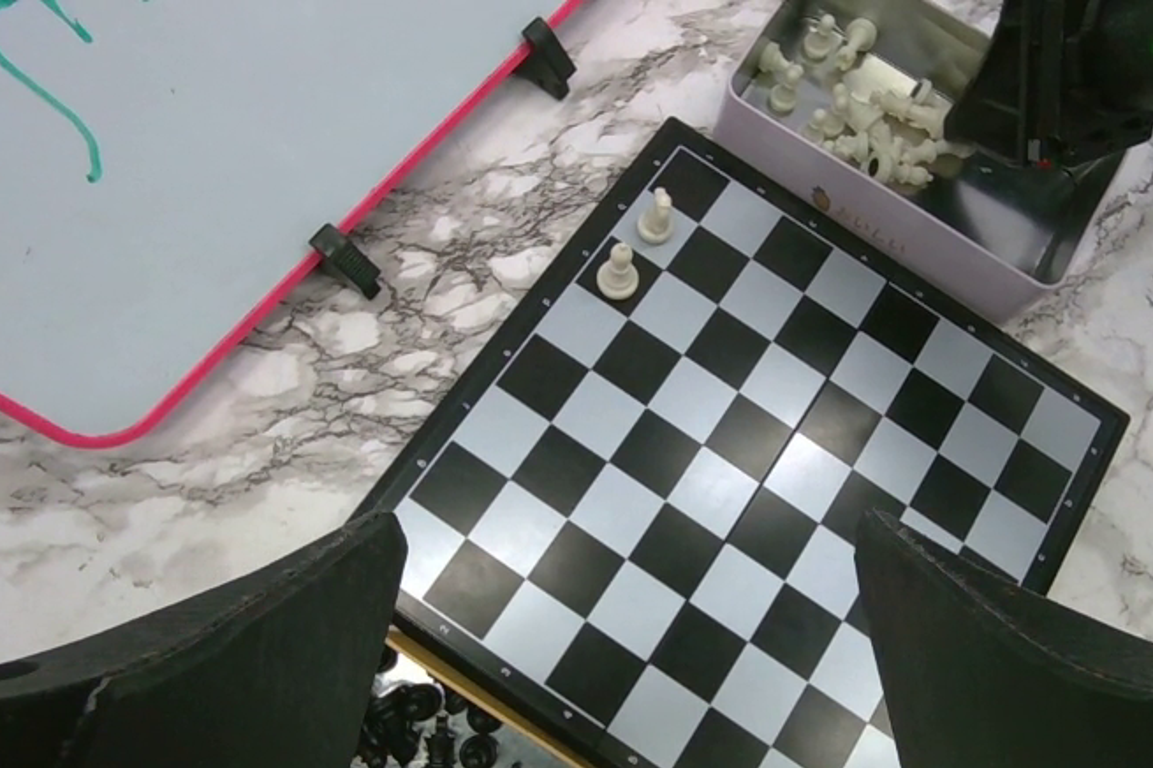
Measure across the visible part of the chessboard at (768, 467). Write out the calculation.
Real size ~ 27.8 cm
Endpoints: (580, 755), (900, 268)
Apparent size = sqrt((900 - 580)**2 + (755 - 268)**2) = 583 px
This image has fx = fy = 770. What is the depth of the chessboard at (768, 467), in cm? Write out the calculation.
Depth = focal length * real size / apparent size = 770 * 27.8 / 583 = 36.7 cm
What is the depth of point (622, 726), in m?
0.32
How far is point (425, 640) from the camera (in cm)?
32.2
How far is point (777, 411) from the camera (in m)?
0.36
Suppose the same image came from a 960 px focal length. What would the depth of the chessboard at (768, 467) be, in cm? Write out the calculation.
Depth = focal length * real size / apparent size = 960 * 27.8 / 583 = 45.8 cm
